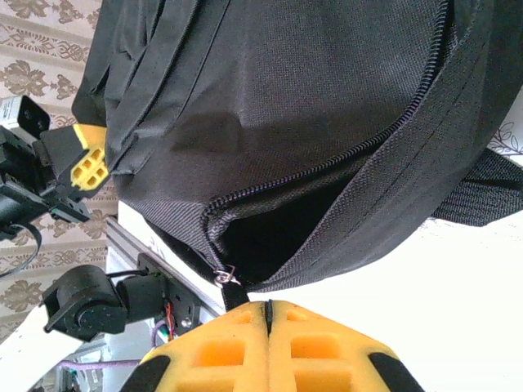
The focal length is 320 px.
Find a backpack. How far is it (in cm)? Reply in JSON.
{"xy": [288, 135], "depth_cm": 14.7}
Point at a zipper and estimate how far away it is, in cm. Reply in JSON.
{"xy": [436, 53], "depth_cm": 12.8}
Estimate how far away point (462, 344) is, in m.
0.189
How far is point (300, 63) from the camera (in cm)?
15.5
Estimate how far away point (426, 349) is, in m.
0.204
